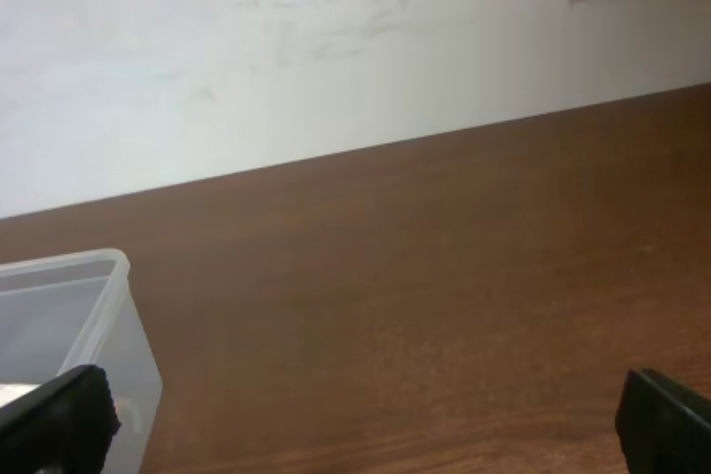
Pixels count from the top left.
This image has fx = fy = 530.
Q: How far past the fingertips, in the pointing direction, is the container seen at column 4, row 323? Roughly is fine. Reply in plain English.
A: Ignoring sideways offset, the container seen at column 4, row 323 is ahead of the fingertips along the tool axis by 7 inches.
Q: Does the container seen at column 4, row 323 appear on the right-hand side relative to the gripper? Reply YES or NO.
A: NO
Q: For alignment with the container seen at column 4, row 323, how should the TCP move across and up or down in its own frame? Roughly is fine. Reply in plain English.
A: The in-plane displacement from the gripper axis to the container seen at column 4, row 323 amounts to 8 inches to the left and 5 inches down.
